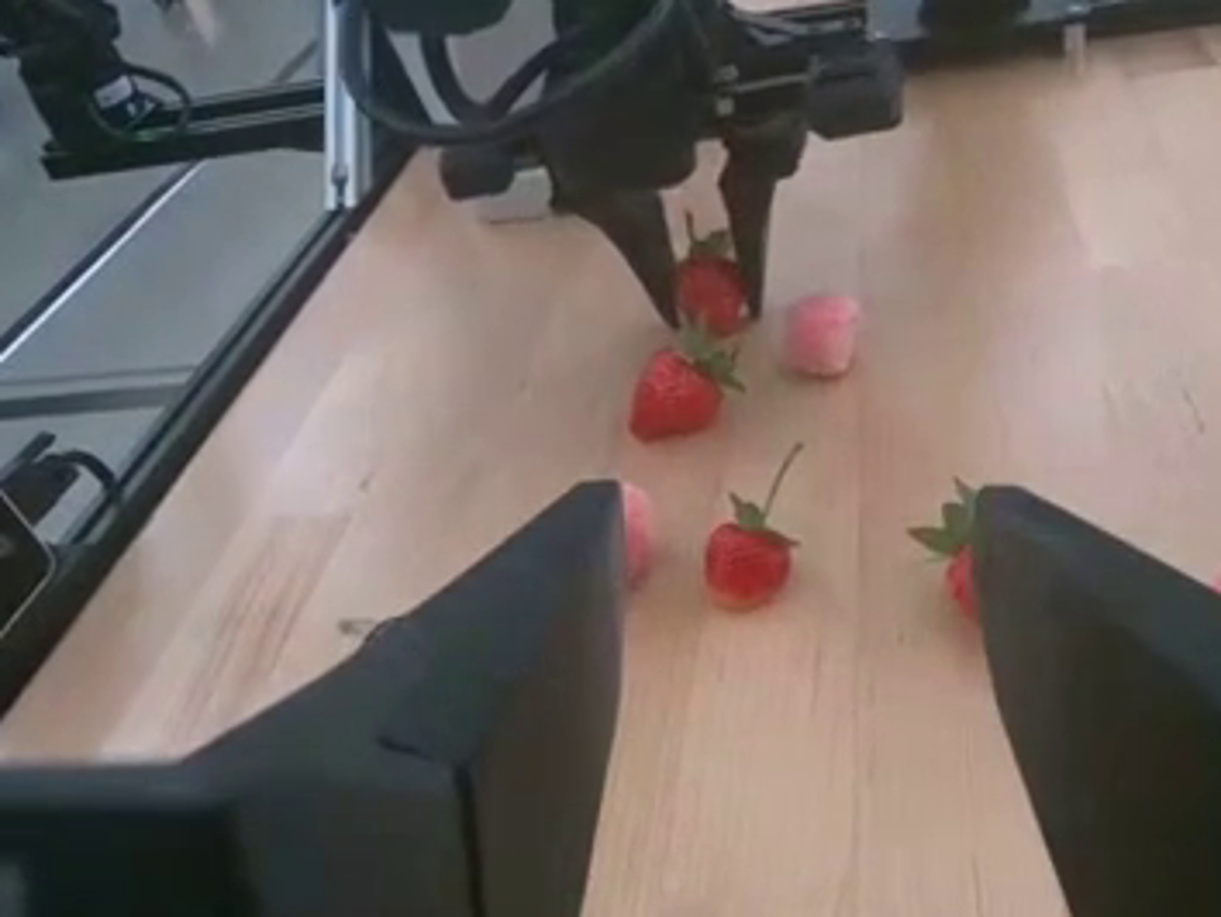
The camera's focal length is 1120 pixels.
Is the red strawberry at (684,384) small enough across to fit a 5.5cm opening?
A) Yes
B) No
A
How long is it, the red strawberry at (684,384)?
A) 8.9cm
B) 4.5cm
B
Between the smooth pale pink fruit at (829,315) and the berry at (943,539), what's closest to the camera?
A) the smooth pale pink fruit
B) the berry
B
